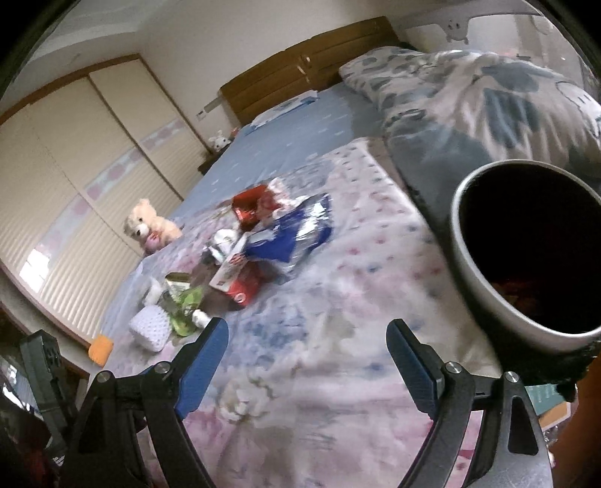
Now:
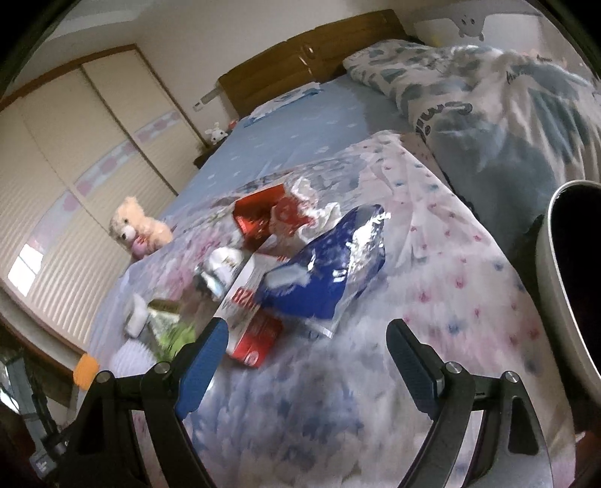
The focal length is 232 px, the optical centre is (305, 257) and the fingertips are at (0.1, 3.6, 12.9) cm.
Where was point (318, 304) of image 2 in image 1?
[280, 252]
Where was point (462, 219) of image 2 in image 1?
[392, 200]
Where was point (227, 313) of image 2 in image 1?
[225, 271]
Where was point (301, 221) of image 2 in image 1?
[275, 207]
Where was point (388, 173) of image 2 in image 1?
[348, 173]
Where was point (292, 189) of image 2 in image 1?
[269, 186]
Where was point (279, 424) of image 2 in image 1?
[254, 341]
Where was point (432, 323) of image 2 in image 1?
[357, 266]
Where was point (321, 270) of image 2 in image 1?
[282, 231]
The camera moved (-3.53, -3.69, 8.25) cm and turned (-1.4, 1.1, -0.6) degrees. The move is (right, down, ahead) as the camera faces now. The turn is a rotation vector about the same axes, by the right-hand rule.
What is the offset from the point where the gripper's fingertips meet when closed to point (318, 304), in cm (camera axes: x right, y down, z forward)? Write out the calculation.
Match in image 1: (280, 252)
Lens distortion: small
With the camera's turn undone = (280, 252) rotated by (1.4, -1.1, 0.6) degrees = (276, 246)
Parallax in y = 246 − 304 = -58 px
Pixels from centre = 246 − 257 = -11 px
Depth = (focal length × move down − pixels from centre × move ahead) / parallax = (232 × (-3.69) − (-11) × 8.25) / (-58) = (-856.08 − (-90.75)) / (-58) = -765.33 / (-58) = 13.2 cm
Right of the camera = (x − centre x) × depth / focal length = (318 − 305) × 13.2 / 232 = 0.7 cm
Down from the camera = (y − centre y) × depth / focal length = (304 − 257) × 13.2 / 232 = 2.7 cm
From the fingertips = (right, down, depth) − fingertips = (0.7, 2.7, 13.2) − (0.1, 3.6, 12.9) = (0.6, -0.9, 0.3) cm
Is that point where the fingertips would close? maybe
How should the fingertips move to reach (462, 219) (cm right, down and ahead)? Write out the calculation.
Match in image 1: (392, 200)
Lens distortion: too large to triangulate
Depth by eye ≈ 15.6 cm
Right of the camera ≈ 12.7 cm
Down from the camera ≈ -3.1 cm
From the fingertips = (right, down, depth) − fingertips = (12.7, -3.1, 15.6) − (0.1, 3.6, 12.9) = (12.6, -6.7, 2.7) cm
Is that point where the fingertips would close? no
